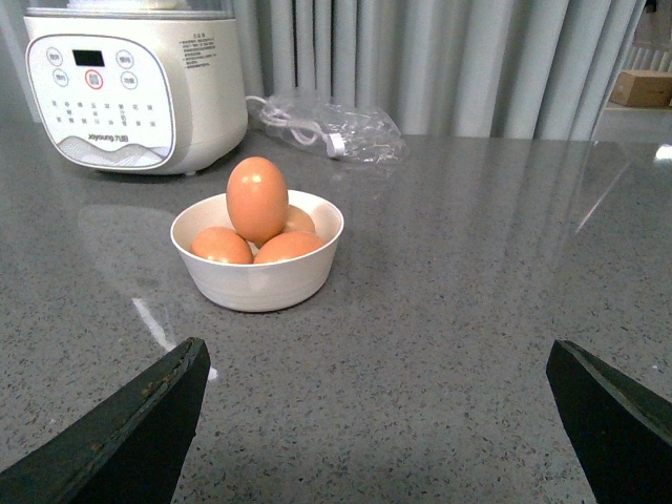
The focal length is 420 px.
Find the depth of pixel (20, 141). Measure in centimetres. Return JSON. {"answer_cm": 62.0}
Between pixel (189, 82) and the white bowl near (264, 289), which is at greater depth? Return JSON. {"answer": "pixel (189, 82)"}
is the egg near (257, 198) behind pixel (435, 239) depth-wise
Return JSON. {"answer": false}
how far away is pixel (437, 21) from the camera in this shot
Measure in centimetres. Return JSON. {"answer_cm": 61.5}
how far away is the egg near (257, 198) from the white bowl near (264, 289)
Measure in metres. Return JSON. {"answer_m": 0.061}
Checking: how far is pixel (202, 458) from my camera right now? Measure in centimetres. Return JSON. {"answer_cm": 19.1}
